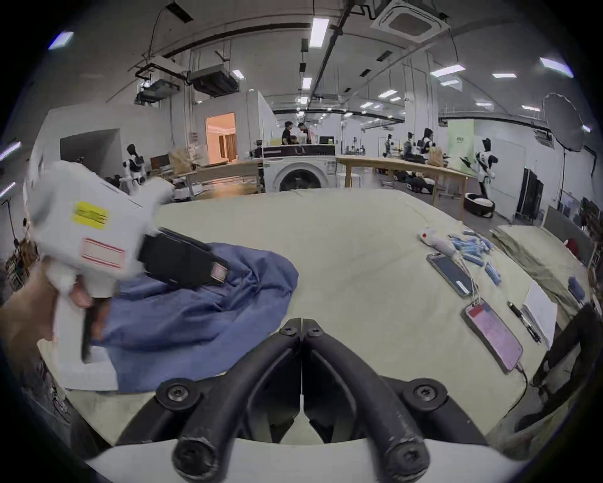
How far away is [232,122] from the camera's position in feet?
17.061

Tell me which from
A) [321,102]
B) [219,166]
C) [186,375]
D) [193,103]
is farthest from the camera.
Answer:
[321,102]

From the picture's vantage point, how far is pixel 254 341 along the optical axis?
0.187 metres

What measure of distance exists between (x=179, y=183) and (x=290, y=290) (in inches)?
163.34

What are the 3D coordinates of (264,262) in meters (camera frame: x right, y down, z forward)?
(-0.064, 0.035, 0.304)

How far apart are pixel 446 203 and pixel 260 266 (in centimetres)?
403.9

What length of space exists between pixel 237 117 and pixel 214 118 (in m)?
1.035

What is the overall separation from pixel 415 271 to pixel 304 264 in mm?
243

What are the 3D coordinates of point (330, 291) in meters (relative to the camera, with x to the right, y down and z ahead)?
(0.050, 0.087, 0.301)

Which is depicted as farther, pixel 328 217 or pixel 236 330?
pixel 328 217

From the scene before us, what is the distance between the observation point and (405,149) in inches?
168.10

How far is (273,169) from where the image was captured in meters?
1.339

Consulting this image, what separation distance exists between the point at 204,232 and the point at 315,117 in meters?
8.201

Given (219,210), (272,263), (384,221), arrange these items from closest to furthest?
(272,263)
(384,221)
(219,210)

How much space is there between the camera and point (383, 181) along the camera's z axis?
415.2cm

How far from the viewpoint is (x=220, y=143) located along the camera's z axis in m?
5.942

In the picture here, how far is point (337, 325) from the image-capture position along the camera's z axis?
0.237m

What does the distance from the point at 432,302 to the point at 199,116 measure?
7376mm

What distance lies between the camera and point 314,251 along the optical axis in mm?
416

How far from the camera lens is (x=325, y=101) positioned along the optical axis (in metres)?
6.311

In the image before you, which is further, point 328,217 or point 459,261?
point 328,217

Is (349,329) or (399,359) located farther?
(349,329)

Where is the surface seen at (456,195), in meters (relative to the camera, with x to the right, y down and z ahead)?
(4.040, -1.204, 3.406)
